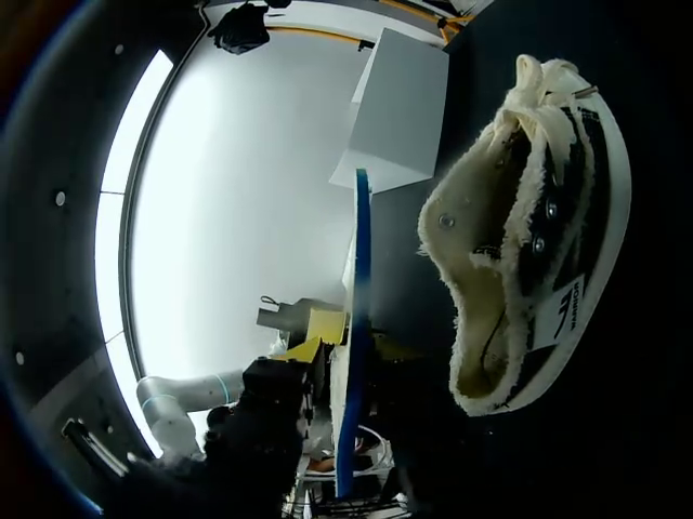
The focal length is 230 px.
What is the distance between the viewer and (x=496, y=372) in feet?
0.437

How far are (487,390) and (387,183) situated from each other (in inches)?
16.82

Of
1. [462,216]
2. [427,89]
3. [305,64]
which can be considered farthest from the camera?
[305,64]

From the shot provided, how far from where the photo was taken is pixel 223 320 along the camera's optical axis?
1452 mm

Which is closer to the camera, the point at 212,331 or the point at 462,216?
the point at 462,216

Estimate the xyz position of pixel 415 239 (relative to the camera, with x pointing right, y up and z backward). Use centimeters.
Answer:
(10.7, 2.9, -35.6)

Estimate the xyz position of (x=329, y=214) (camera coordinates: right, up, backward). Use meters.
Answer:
(-0.127, 0.286, -1.496)

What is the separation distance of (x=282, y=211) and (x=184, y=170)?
34.06 inches

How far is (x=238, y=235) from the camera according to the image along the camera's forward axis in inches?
55.69

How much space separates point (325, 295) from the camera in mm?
1568

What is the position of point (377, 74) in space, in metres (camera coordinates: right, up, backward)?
(0.046, 0.295, -0.276)

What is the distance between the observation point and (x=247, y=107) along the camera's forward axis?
4.198 ft

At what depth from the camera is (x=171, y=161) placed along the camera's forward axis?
4.080 ft

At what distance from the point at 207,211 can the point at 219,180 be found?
0.234 metres

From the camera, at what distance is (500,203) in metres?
0.123

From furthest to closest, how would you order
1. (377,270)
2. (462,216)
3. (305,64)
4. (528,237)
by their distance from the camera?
(305,64) → (377,270) → (462,216) → (528,237)

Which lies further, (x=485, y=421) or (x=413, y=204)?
(x=413, y=204)

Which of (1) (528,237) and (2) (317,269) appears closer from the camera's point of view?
(1) (528,237)

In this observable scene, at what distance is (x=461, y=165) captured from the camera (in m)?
0.116

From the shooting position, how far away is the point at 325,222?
1.499 metres

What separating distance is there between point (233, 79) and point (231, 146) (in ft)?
2.113

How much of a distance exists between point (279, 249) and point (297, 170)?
0.542 m

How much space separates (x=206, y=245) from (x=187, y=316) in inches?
22.90
